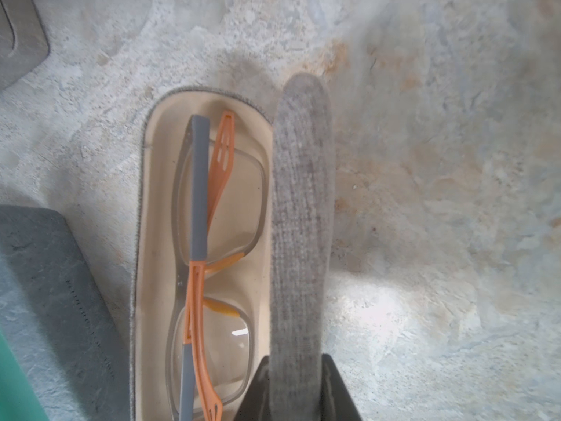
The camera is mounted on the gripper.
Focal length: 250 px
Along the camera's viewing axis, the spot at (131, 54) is 157 millimeters out.
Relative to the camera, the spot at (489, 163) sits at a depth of 104 millimeters.
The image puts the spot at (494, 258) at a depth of 109 millimeters.
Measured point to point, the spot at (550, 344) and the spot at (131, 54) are 266 millimeters apart.
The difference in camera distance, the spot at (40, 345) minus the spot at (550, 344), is 28 millimeters.
